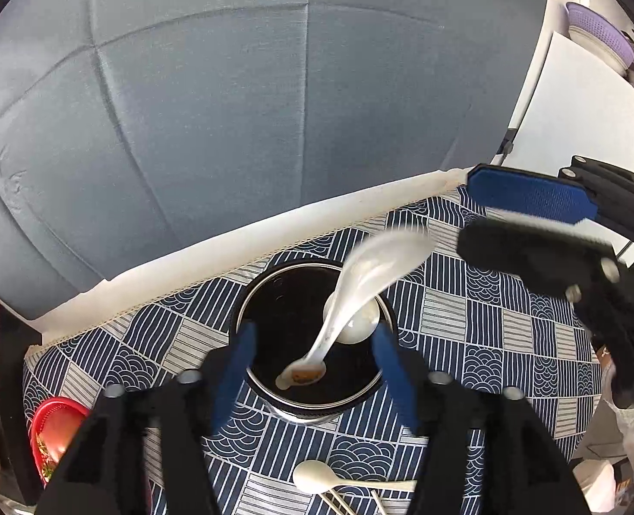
camera depth of the spot at <263, 417>: 25.2 centimetres
camera depth of the spot at <297, 76>: 24.1 centimetres
camera depth of the spot at <301, 425>: 24.9 centimetres
camera depth of the spot at <238, 178>: 32.0 centimetres
